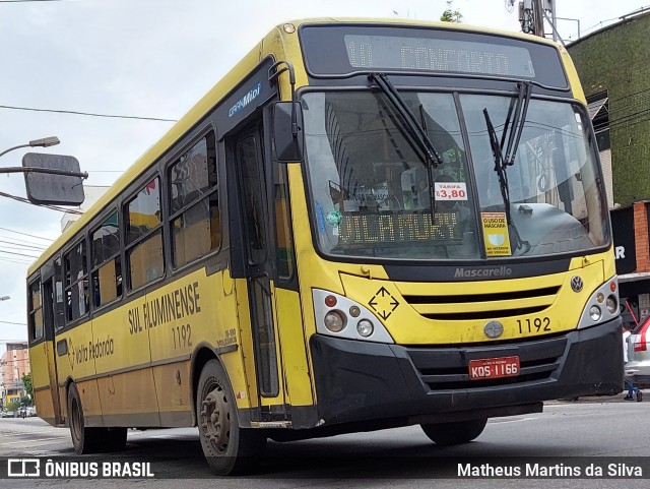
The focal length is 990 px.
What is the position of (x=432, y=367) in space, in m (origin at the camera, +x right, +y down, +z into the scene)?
(0.73, 0.83, 6.72)

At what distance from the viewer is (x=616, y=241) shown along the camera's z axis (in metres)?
27.2

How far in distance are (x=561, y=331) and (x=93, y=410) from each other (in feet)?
25.8

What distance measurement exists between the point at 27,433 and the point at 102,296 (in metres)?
18.0

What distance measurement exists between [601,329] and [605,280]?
0.41 metres

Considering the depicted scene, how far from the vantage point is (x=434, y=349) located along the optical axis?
675 cm

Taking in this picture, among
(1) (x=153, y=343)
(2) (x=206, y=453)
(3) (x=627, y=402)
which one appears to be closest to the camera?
(2) (x=206, y=453)

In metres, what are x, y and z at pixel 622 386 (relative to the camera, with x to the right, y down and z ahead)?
(2.21, 1.06, 7.39)

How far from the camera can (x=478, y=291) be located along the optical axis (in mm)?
6906

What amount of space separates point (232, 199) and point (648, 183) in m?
20.4

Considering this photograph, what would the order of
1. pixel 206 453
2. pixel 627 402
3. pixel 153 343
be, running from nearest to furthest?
pixel 206 453
pixel 153 343
pixel 627 402

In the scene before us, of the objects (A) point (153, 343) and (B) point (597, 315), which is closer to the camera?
(B) point (597, 315)

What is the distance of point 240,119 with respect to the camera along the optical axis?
7844 mm

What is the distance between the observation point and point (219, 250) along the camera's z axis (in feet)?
26.9

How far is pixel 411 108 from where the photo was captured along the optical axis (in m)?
7.23

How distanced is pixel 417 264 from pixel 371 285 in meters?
0.36

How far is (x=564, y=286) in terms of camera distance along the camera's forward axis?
7211 mm

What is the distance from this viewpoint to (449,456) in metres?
8.62

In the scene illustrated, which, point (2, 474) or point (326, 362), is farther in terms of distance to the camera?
point (2, 474)

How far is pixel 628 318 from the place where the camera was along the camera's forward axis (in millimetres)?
27359

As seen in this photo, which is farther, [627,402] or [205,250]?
[627,402]

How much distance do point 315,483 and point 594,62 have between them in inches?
907

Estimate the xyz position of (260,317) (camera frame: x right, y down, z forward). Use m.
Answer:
(-0.50, 0.56, 7.66)
